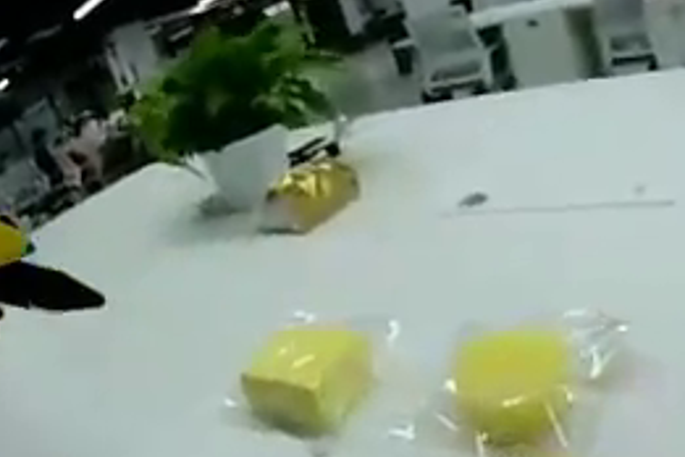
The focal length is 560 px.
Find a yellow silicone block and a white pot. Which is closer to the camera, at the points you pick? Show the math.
Yellow silicone block: at (305, 376), depth ~ 39.3 cm
White pot: at (248, 166), depth ~ 94.7 cm
Compare the depths: 39.3 < 94.7
Answer: yellow silicone block
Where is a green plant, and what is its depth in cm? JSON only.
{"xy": [237, 87], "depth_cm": 89.7}
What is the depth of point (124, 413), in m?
0.507
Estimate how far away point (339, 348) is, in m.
0.411
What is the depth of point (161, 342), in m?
0.628
